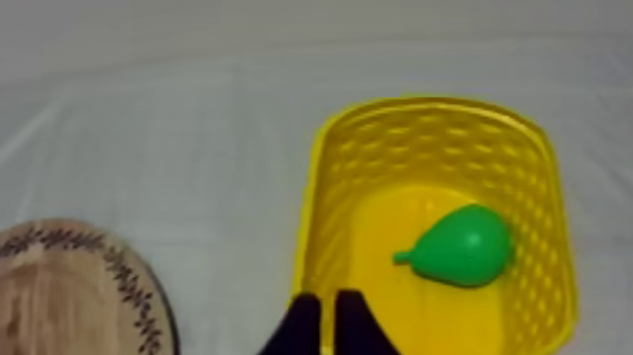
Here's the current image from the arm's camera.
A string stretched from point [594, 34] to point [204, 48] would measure 468 mm.
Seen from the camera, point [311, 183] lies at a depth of 376 mm.
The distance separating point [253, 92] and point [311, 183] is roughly 235 mm.
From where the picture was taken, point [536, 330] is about 354 mm away.
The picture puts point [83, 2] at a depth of 565 mm.
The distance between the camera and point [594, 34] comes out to 588 mm.
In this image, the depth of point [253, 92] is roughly 580 mm.
